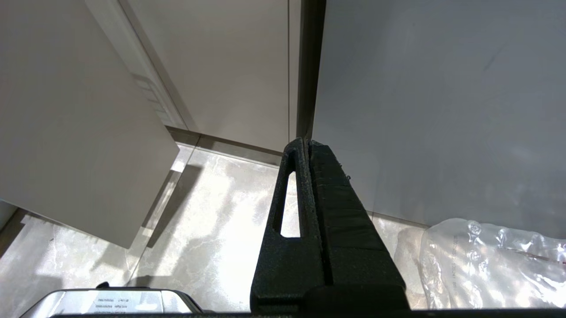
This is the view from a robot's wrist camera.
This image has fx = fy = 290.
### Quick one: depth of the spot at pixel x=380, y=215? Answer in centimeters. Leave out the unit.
62.2

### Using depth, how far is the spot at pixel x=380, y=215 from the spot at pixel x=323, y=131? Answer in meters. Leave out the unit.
0.275

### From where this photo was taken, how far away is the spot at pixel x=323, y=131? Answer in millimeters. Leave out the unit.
460

